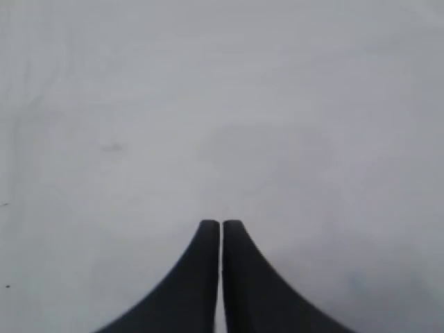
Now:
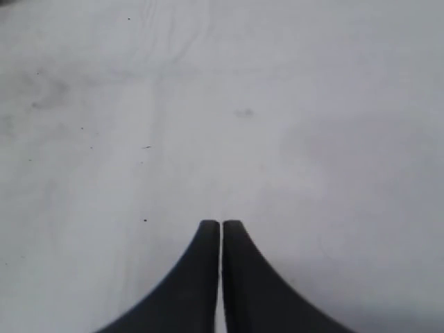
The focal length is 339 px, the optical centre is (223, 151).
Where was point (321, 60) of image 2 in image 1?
[182, 88]
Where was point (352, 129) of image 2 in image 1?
[215, 147]
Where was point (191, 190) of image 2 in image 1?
[60, 240]
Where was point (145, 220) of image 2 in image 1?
[7, 286]
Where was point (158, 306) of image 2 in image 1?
on the gripper
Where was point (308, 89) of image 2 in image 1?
[172, 116]
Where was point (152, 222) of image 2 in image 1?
[19, 284]
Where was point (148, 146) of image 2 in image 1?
[7, 203]
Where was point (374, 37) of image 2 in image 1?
[226, 61]
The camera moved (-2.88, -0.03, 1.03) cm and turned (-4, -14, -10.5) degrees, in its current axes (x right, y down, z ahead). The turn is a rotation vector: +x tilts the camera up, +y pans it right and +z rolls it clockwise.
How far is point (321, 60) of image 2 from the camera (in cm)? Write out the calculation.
Match in image 1: (182, 88)
Lens distortion: small
Corrected for the turn = (182, 88) rotated by (4, 14, 10.5) degrees = (280, 64)
Disparity in x = 280 - 321 = -41 px
Pixels from centre = 280 - 223 = 57 px
Depth = (focal length * move right - pixels from centre * move ahead) / disparity = (339 * (-2.88) - 57 * 1.03) / (-41) = (-976.32 - 58.71) / (-41) = -1035.03 / (-41) = 25.2 cm
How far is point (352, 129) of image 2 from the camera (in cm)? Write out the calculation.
Match in image 1: (215, 147)
Lens distortion: small
Corrected for the turn = (215, 147) rotated by (4, 14, 10.5) degrees = (302, 129)
Disparity in x = 302 - 352 = -50 px
Pixels from centre = 302 - 223 = 79 px
Depth = (focal length * move right - pixels from centre * move ahead) / disparity = (339 * (-2.88) - 79 * 1.03) / (-50) = (-976.32 - 81.37) / (-50) = -1057.69 / (-50) = 21.2 cm
